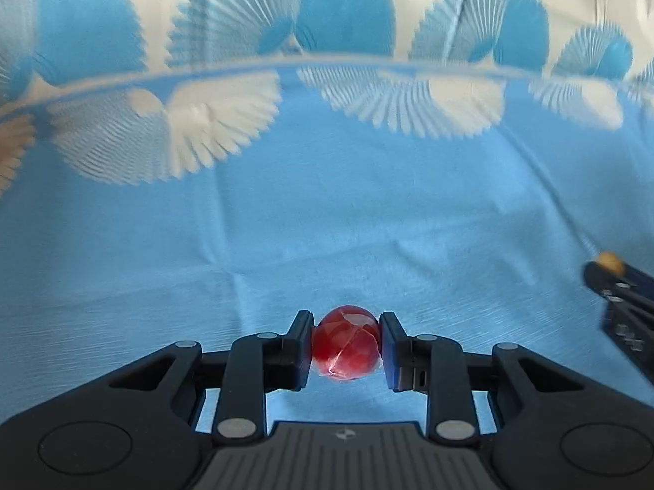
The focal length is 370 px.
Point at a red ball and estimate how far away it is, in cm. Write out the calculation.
Position in the image: (347, 342)
Edges: (346, 305), (346, 380)
Size in the image = 380 - 305 = 75 px
Actual size ≈ 2.9 cm
Depth = focal length · actual size / size in the image = 370 · 2.9 / 75 = 14.3 cm
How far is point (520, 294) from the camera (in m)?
0.255
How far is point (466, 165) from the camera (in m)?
0.341
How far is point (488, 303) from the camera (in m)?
0.249
